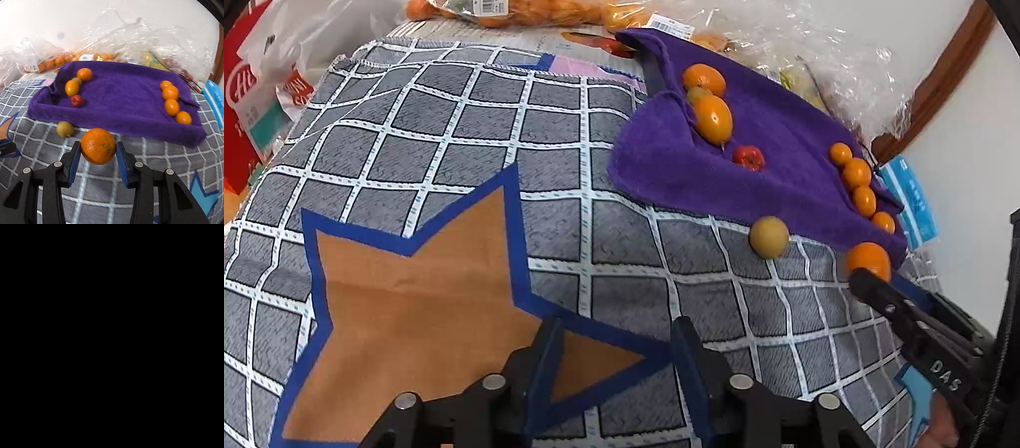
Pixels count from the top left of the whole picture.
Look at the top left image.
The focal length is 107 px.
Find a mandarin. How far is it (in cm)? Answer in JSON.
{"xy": [98, 148], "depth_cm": 10.0}
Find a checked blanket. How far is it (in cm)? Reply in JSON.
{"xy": [93, 186], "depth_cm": 12.1}
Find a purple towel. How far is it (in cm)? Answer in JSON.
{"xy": [119, 96], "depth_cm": 22.6}
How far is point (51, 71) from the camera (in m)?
0.35
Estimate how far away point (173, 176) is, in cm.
5.4
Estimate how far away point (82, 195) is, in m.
0.11
